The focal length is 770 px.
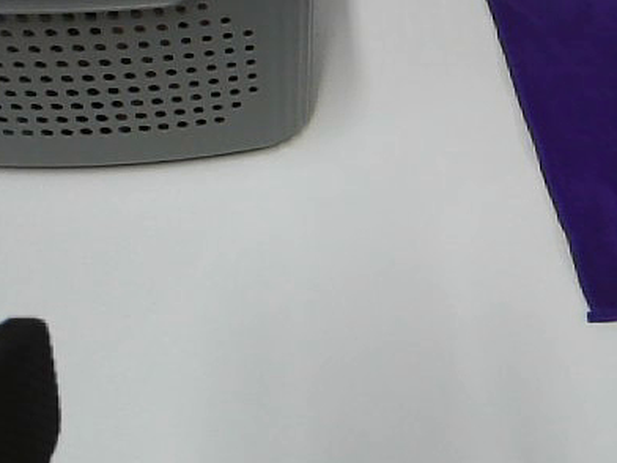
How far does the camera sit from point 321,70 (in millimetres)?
511

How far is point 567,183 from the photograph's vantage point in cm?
45.1

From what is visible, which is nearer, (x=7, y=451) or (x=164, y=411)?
(x=7, y=451)

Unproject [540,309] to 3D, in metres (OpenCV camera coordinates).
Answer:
(0.122, 0.041, 0.405)

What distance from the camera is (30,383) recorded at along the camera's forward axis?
0.381 ft

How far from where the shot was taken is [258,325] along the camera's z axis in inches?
15.88

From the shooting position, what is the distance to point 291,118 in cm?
45.5

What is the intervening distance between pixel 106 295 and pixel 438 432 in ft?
0.596

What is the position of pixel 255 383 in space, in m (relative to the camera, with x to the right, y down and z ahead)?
(-0.025, 0.073, 0.386)

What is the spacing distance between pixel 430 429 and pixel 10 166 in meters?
0.276

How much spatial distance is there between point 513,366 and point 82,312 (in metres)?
0.219

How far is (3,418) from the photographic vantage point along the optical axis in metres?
0.109

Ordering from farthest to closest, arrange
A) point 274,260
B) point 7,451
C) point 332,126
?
point 332,126
point 274,260
point 7,451

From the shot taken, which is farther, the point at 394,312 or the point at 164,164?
the point at 164,164

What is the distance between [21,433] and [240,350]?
283mm

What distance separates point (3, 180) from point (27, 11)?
0.133 m

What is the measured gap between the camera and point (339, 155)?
0.468 meters

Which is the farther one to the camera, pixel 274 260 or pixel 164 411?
pixel 274 260

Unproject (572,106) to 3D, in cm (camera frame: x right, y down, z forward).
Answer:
(17.0, -8.0, 48.6)

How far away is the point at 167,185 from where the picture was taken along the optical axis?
456 millimetres

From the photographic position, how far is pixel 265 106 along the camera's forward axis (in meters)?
0.435

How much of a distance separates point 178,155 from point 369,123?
11.8 centimetres

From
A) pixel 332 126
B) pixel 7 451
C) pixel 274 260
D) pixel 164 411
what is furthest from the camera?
pixel 332 126
